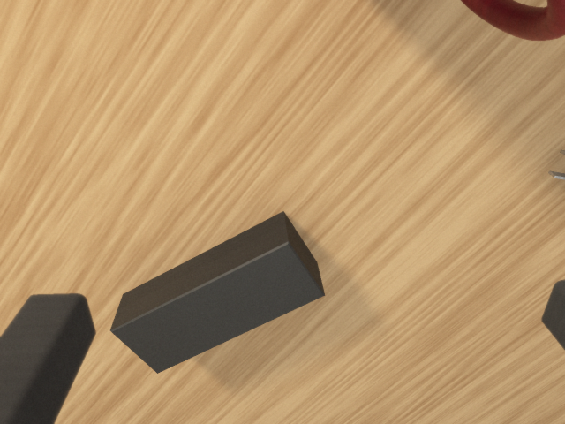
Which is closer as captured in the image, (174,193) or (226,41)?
(226,41)

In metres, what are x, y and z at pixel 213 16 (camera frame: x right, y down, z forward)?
(-0.031, -0.087, 0.195)

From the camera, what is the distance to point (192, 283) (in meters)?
0.238

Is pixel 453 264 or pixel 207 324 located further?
pixel 453 264

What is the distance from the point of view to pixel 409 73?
0.215m

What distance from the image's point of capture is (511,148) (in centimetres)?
24.0

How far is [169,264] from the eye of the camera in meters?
0.262

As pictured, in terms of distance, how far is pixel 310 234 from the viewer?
25.9cm

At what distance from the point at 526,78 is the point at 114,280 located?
25.5cm

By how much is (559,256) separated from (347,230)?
5.67 inches

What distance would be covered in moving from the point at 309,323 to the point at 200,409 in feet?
0.381

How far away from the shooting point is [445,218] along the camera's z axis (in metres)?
0.261

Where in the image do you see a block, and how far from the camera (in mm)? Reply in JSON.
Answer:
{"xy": [219, 294], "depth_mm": 235}

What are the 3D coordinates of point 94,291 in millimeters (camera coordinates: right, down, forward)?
(-115, 49, 268)

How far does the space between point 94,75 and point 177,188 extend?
6.8 cm

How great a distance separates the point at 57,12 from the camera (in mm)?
190

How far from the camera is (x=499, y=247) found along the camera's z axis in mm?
275

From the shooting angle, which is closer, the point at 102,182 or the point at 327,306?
the point at 102,182
